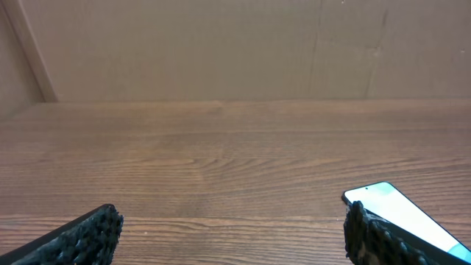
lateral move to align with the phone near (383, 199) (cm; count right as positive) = 19.0
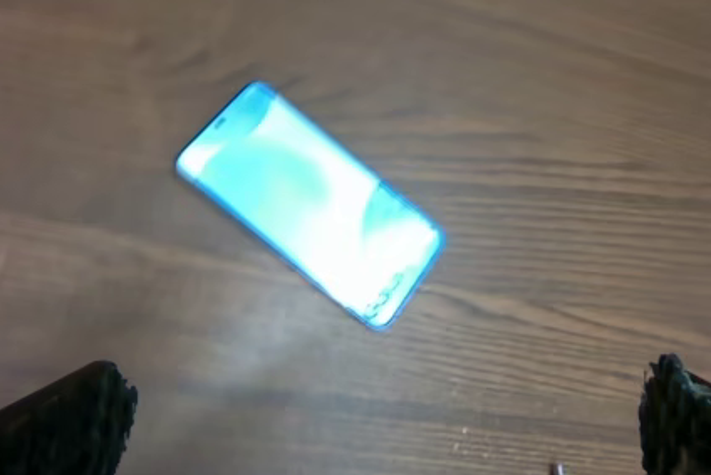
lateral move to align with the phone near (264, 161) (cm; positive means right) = -7.7
